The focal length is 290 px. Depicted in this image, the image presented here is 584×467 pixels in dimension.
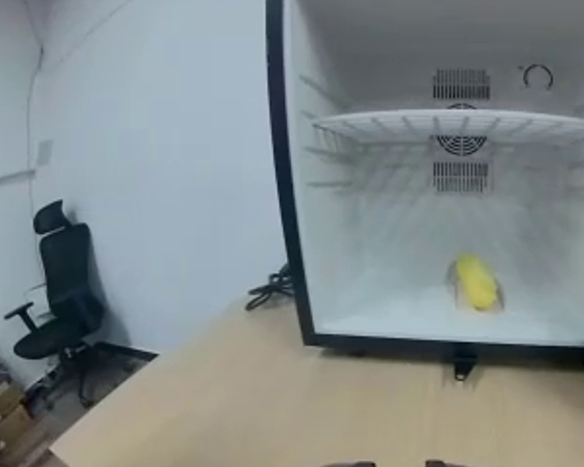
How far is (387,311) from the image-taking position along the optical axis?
0.382m

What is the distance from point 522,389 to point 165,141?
5.365 ft

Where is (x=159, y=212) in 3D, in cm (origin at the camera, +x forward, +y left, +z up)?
(159.5, 67.5, 12.5)

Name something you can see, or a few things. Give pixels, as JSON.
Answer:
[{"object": "wire shelf", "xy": [458, 126]}]

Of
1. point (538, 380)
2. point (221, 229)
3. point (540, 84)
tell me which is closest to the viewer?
point (538, 380)

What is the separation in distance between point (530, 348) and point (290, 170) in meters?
0.344

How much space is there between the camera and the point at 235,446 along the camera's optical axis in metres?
0.263

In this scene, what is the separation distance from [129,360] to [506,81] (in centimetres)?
250.8

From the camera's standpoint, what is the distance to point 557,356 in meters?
0.226

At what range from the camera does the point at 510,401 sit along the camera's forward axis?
216 millimetres

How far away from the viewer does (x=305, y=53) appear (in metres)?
0.338

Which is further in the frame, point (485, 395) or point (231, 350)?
point (231, 350)

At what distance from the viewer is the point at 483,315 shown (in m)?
0.315

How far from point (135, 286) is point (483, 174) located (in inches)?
76.75

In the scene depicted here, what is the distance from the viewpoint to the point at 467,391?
0.252 meters

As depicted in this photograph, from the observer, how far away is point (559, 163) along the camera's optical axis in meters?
0.347

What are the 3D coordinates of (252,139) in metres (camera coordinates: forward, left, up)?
(1.250, 0.161, 0.370)

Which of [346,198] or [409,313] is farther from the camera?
[346,198]
